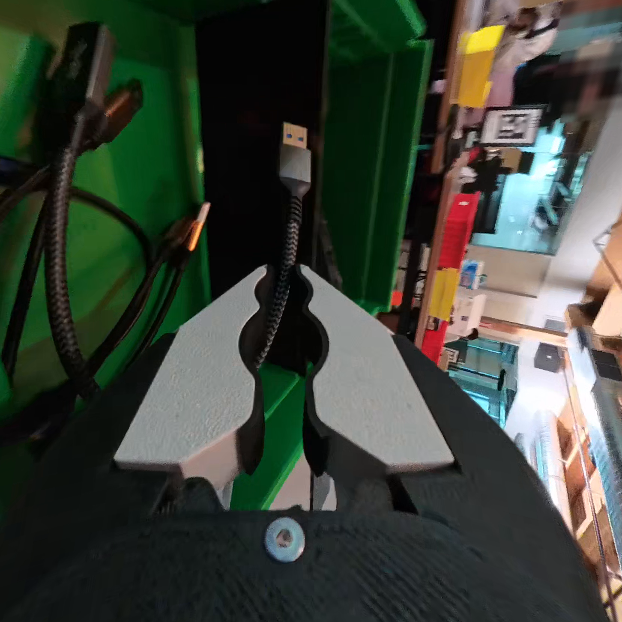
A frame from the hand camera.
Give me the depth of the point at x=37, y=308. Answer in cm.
About 13.3 cm.
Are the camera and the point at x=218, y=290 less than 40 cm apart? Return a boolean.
True
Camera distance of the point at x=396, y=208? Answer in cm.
About 29.5 cm.
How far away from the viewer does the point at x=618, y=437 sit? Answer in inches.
About 155.7 in.
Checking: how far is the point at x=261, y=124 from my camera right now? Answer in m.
About 0.169 m.
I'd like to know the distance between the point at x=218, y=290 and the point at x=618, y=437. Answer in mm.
About 5110 mm.
